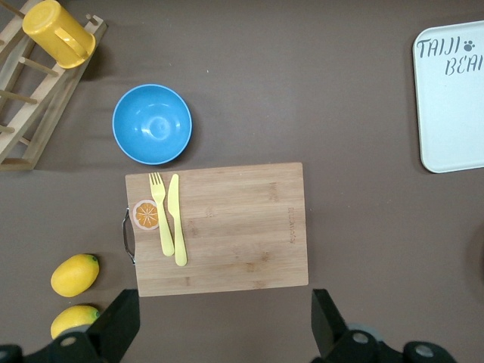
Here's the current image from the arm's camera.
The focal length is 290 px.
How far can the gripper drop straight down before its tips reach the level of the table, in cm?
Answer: 39.7 cm.
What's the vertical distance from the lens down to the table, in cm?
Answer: 55.6 cm.
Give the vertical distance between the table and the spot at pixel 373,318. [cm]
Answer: 0.0 cm.
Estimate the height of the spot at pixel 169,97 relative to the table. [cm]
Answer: 3.6 cm.
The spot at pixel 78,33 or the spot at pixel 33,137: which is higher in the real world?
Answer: The spot at pixel 78,33.
